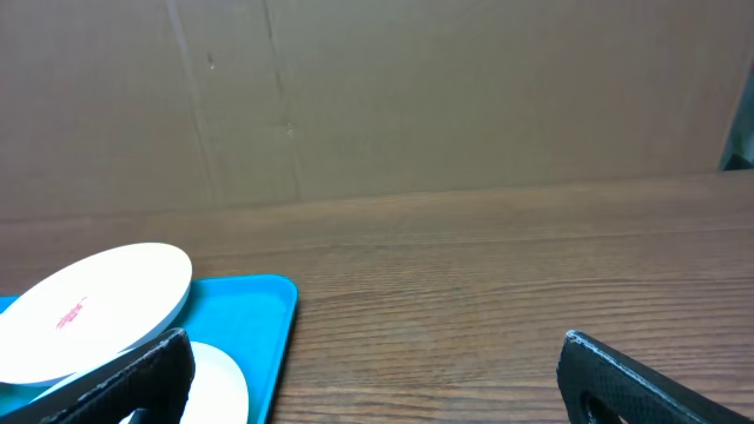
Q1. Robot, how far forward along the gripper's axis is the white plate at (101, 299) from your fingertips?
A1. 26.3 centimeters.

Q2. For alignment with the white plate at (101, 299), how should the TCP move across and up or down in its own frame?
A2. Left by 30.0 centimeters, down by 19.0 centimeters.

